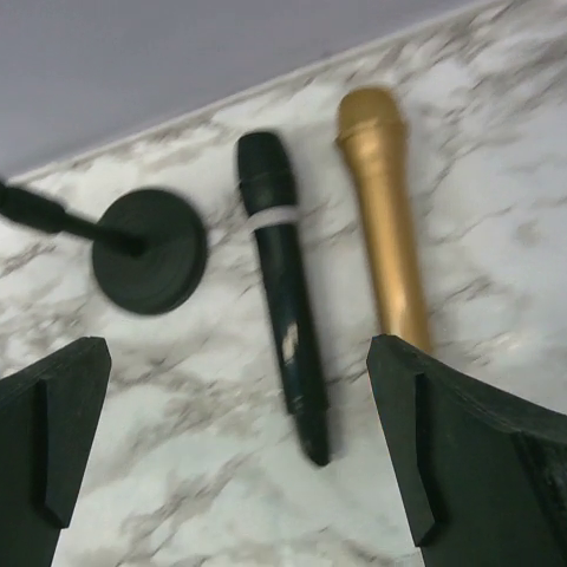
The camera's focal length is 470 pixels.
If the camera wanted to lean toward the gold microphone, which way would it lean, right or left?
right

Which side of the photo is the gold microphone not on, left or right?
left

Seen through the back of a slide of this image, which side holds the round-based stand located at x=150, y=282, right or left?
right

